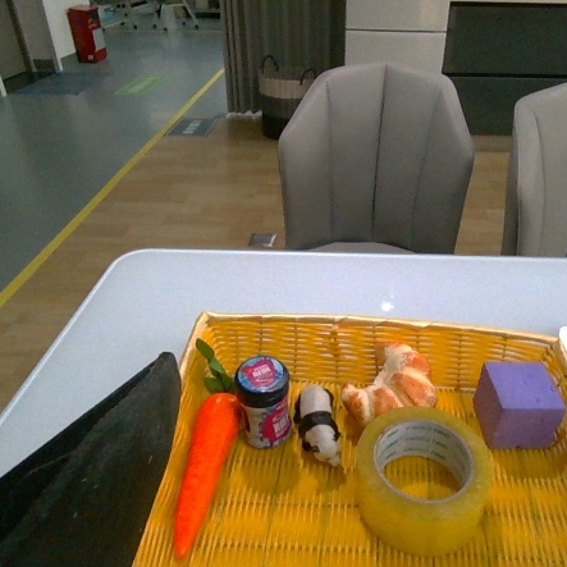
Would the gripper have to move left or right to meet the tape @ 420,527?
Going by the photo, right.
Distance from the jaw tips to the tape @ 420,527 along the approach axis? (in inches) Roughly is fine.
Estimated 6 in.
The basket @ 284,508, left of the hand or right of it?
left
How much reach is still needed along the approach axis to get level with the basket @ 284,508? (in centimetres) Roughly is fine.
Approx. 19 cm.
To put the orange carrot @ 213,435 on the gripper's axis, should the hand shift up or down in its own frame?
Move down.
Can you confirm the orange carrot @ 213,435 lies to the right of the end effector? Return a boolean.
false
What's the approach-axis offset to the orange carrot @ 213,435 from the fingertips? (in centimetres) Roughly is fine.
It's 23 cm.
